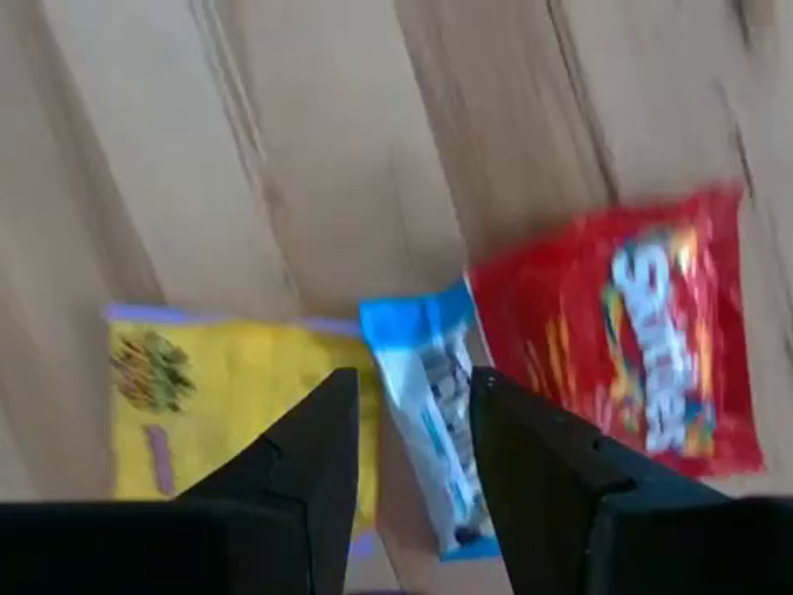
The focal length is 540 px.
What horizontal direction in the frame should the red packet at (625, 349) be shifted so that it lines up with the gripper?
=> left
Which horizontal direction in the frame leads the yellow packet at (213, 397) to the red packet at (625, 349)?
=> right
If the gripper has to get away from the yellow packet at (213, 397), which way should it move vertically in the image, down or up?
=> up
